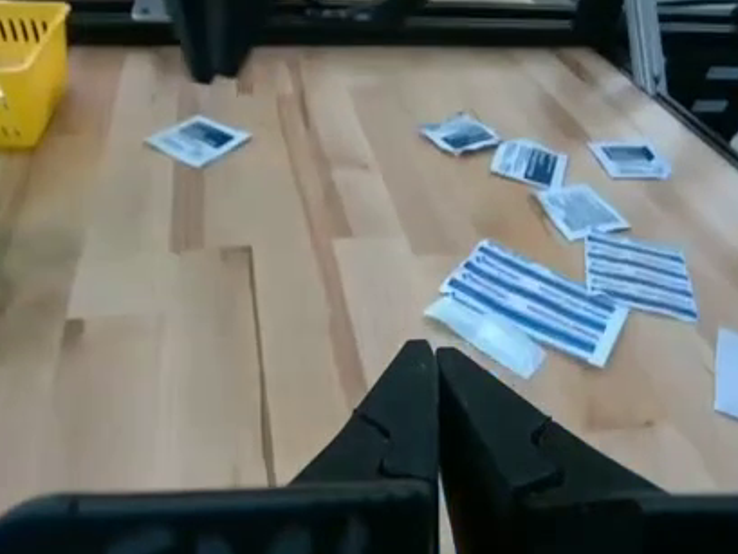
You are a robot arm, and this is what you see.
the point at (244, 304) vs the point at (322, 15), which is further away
The point at (322, 15)
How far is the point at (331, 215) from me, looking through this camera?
Approximately 34.7 centimeters
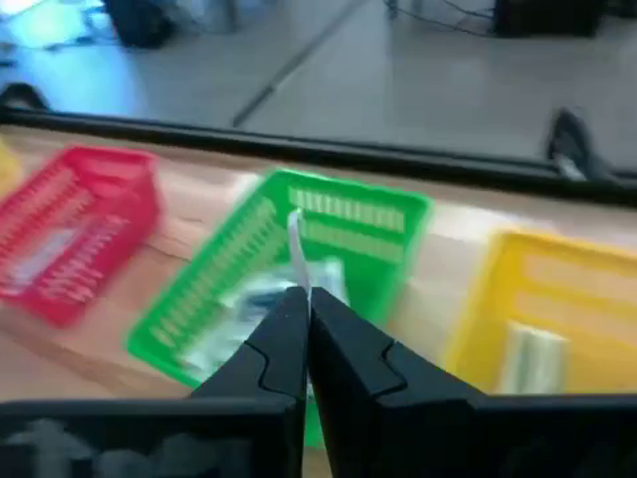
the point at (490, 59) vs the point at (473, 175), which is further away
The point at (490, 59)
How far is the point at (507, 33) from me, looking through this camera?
Approximately 247.2 centimeters
